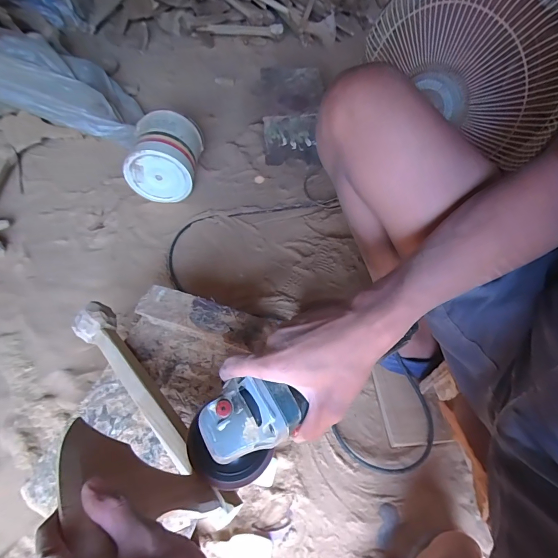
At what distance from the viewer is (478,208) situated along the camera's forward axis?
30.8 centimetres

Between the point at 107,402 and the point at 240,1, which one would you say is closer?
the point at 107,402

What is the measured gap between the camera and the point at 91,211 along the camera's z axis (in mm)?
905

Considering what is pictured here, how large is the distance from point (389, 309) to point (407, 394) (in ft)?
1.237

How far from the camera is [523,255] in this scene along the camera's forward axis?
0.307m

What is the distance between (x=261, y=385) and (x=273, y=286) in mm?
484

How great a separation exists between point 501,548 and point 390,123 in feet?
1.272

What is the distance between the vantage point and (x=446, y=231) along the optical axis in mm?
312

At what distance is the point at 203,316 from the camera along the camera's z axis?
528 mm

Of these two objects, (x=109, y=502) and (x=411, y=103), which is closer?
(x=109, y=502)

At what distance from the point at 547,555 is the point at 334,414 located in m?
0.177

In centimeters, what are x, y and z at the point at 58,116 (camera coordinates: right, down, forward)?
(-62.3, -46.0, 94.4)

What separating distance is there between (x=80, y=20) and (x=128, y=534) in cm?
185.0

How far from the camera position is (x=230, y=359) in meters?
0.307

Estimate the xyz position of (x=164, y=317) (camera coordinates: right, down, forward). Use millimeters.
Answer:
(-182, 60, 530)

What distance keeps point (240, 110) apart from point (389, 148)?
101.6 cm

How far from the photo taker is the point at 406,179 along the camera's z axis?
35.5cm

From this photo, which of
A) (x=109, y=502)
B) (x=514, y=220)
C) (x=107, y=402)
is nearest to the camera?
(x=109, y=502)

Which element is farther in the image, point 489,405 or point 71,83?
point 71,83

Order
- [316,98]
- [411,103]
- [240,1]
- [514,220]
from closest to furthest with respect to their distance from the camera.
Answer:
1. [514,220]
2. [411,103]
3. [316,98]
4. [240,1]

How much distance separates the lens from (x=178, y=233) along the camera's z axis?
34.67 inches

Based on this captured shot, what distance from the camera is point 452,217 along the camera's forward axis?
320 mm

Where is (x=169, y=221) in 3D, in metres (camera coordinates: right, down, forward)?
(-0.292, -0.153, 0.891)
